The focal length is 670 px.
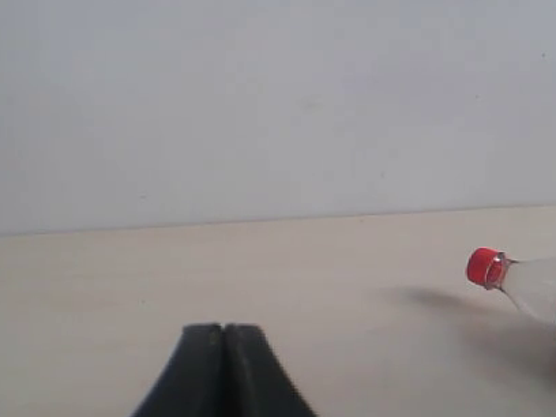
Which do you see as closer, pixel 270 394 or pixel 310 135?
pixel 270 394

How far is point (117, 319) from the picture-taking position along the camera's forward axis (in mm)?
541

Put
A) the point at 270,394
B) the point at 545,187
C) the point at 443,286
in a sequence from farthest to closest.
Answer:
the point at 545,187 → the point at 443,286 → the point at 270,394

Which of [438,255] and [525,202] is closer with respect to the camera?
[438,255]

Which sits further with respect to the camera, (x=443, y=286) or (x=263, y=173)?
(x=263, y=173)

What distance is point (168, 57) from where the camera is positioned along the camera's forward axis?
2.069 ft

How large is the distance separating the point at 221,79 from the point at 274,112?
2.51 inches

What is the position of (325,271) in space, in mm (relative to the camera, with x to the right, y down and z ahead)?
(43, 58, 620)

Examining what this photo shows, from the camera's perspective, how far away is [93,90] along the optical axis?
63.2 centimetres

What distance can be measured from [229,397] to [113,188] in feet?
1.990

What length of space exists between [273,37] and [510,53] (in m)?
0.238

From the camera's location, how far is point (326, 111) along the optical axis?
0.681 m

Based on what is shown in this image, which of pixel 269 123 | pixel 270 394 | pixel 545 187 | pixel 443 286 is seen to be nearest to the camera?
pixel 270 394

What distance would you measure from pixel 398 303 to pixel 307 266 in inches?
3.77

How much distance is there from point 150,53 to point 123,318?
25.1 centimetres

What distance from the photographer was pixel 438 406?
45.4cm

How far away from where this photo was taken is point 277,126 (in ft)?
2.229

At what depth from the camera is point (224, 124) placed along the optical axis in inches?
26.34

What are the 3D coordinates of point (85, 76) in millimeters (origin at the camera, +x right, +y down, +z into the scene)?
(-184, -125, 625)

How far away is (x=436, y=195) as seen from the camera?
2.444ft

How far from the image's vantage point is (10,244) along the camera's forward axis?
2.174ft

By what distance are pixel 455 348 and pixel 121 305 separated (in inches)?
10.53

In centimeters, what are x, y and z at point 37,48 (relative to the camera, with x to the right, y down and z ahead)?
(-22.3, -14.9, 60.6)
